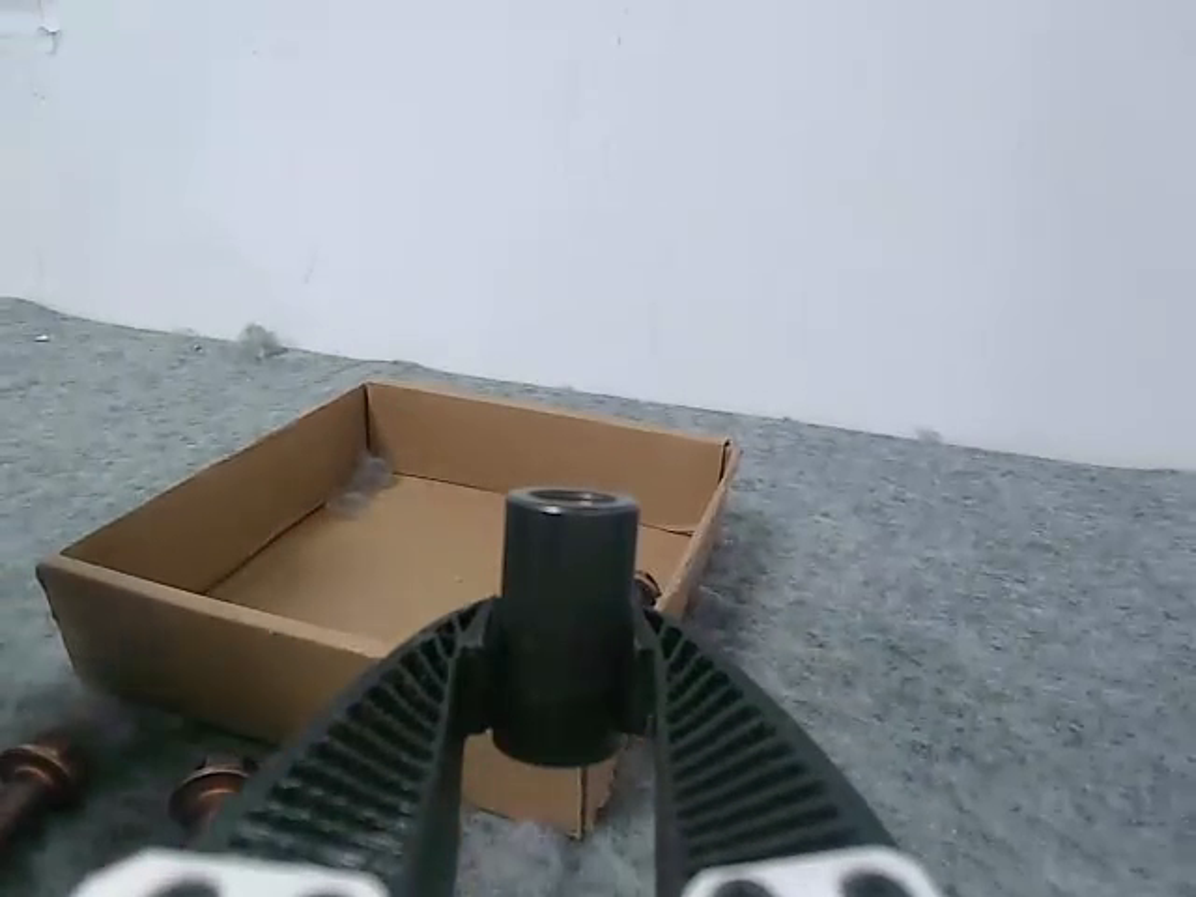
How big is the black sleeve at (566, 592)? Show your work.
Actual size ≈ 3.6 cm
Opposite edges: (562, 765), (569, 488)
Size in pixels = √((569 - 562)² + (765 - 488)²) = 277 px
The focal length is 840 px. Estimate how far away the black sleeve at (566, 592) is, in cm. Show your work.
Depth = focal length · actual size / size in pixels = 840 · 3.6 / 277 = 10.9 cm
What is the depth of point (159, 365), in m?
0.498
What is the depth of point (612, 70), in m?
0.406
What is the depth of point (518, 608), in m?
0.110
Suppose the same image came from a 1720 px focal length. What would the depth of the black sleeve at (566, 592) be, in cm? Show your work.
Depth = focal length · actual size / size in pixels = 1720 · 3.6 / 277 = 22.4 cm
